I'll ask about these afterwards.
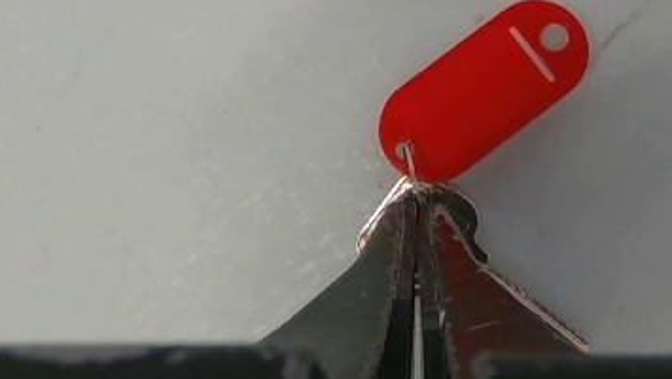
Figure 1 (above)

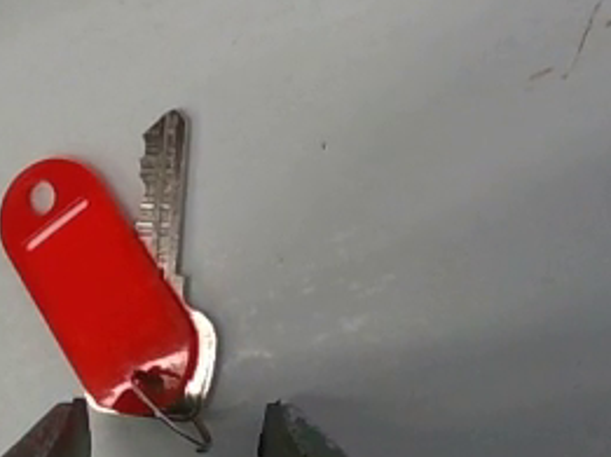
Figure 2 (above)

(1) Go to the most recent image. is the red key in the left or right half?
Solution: left
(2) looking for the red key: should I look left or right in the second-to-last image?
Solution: right
